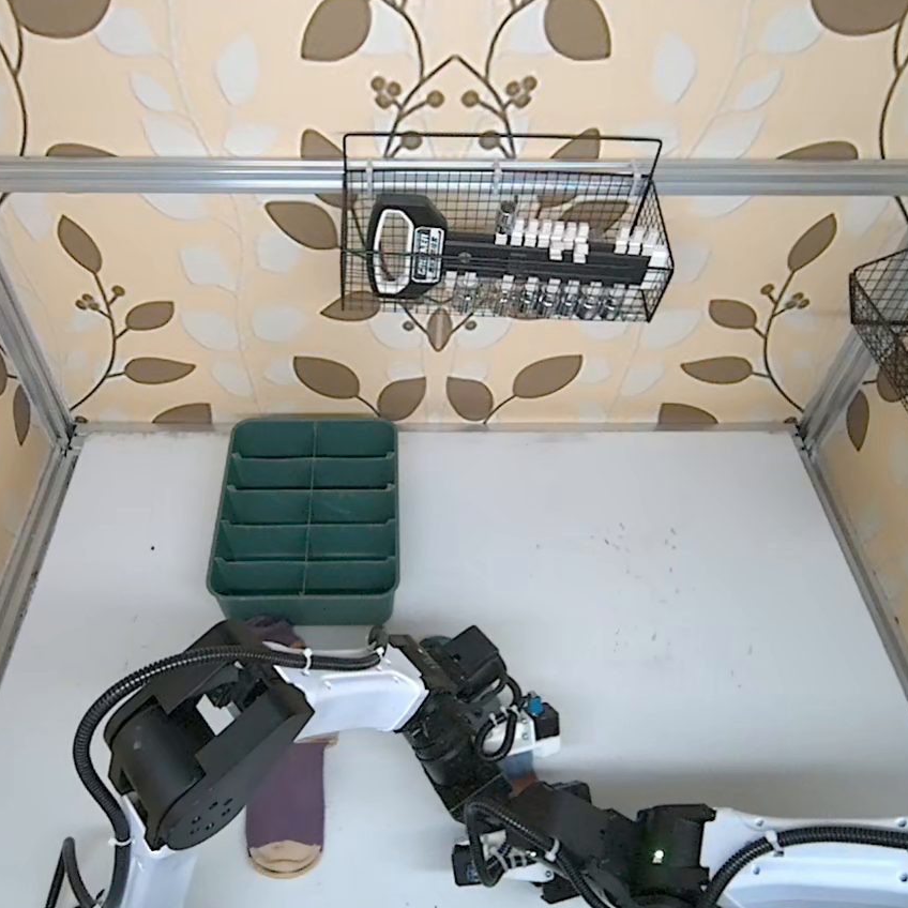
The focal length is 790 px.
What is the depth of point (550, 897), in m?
0.742
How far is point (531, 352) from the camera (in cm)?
115.1
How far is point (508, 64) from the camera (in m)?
0.854
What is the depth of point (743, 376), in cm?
119.1
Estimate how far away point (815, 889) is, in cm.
51.3
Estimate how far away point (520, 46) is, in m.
0.841
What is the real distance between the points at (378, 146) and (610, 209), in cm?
28.9
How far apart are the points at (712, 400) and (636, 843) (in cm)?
78.6
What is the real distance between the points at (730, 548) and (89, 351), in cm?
96.1
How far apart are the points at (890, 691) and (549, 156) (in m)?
0.758
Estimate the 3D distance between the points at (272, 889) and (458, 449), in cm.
68.3
